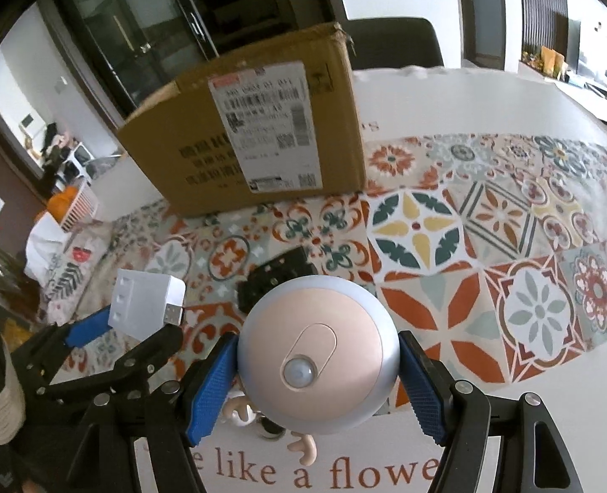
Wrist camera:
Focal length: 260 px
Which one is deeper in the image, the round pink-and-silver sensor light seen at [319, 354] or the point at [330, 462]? the point at [330, 462]
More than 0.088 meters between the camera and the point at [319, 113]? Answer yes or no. yes
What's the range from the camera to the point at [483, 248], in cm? around 18.4 centimeters
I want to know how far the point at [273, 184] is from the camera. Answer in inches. around 9.9 inches
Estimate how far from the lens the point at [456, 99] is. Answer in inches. around 12.9 inches
